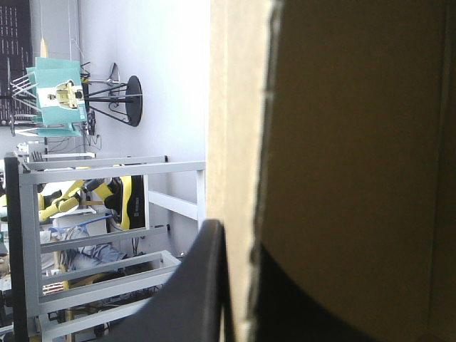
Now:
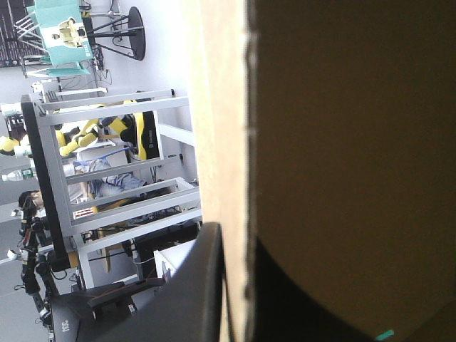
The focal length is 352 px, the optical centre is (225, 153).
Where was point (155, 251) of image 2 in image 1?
hidden
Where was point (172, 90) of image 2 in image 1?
[165, 156]
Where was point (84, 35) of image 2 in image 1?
[81, 98]
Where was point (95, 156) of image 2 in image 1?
[74, 223]
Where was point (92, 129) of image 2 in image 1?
[76, 193]
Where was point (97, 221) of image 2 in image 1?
[67, 300]
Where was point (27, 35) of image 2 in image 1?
[22, 94]
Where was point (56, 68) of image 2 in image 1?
[47, 128]
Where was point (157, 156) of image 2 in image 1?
[142, 226]
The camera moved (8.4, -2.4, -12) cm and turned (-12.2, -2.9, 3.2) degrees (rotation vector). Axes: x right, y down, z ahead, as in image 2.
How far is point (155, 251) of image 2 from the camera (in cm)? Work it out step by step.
Same point in image 1: hidden, so can't triangulate
Estimated depth ~ 186.9 cm
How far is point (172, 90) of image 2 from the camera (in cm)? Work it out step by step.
Same point in image 1: (165, 156)
Lens distortion: small
With the camera's turn undone = (165, 156) rotated by (12.2, 2.9, -3.2) degrees = (180, 83)
Disparity in x = 180 - 172 = 8 px, too small to triangulate
Estimated depth ~ 263.2 cm
